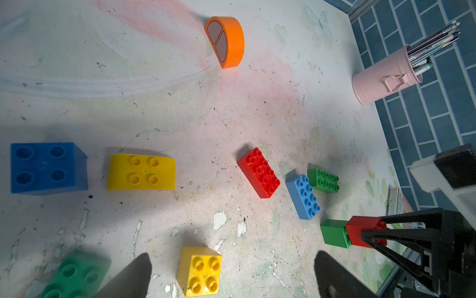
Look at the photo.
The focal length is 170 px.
Q: In the real world, how wide is the yellow rounded brick @ [141, 171]? Don't use digits.
A: Thirty-one millimetres
Q: Can you see whether the yellow rounded brick @ [141, 171] or the blue square is farther from the camera?
A: The yellow rounded brick
Q: I'd like the distance from the camera to the yellow square brick @ [199, 271]. Don't use digits.
A: One hundred fifty millimetres
Q: Distance from the yellow square brick @ [199, 271] to the yellow rounded brick @ [141, 171]? Don't use digits.
A: One hundred two millimetres
